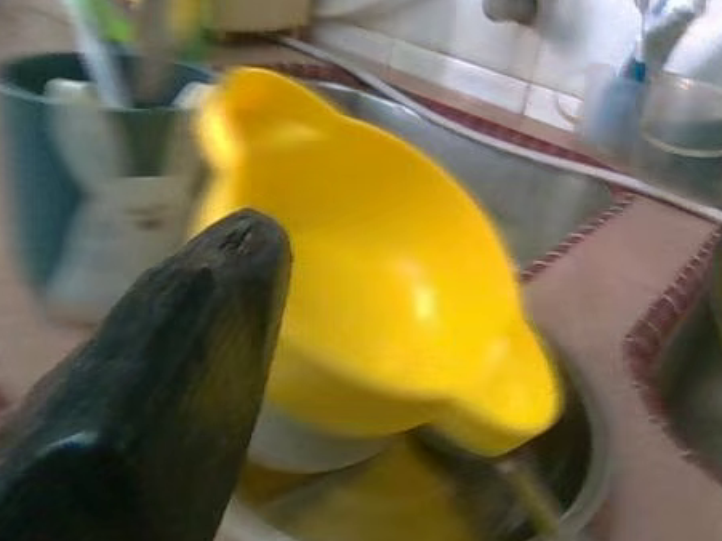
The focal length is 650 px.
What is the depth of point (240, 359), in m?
0.08
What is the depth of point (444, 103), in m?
0.68
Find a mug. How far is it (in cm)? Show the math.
Location: (101, 181)
Edge pixels: (7, 196), (203, 170)
Apparent size = √((203 − 7)² + (196 − 170)²) = 198 px
Real size ≈ 7.3 cm
Depth = focal length × real size ÷ apparent size = 650 × 7.3 ÷ 198 = 24.0 cm
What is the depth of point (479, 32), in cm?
70.9
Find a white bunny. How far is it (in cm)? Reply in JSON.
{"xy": [127, 226], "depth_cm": 22.8}
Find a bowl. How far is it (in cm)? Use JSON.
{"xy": [386, 522], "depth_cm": 19.5}
